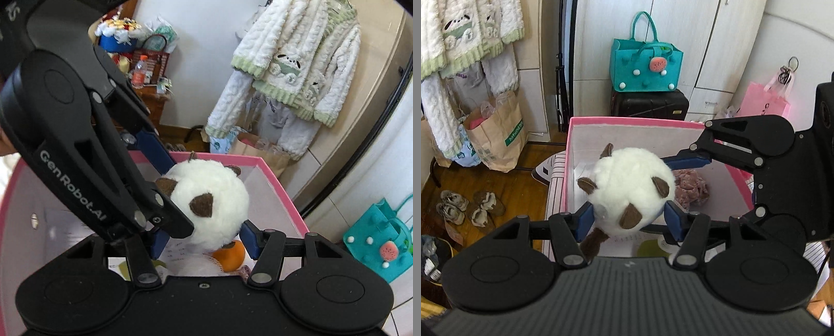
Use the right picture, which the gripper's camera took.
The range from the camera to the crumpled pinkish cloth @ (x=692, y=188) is 249 millimetres.
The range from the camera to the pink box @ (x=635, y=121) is 253 millimetres.
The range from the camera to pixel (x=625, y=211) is 142 millimetres.
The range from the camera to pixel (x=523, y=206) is 903 millimetres.
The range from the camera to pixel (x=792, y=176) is 99 millimetres.
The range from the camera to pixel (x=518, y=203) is 905 millimetres.
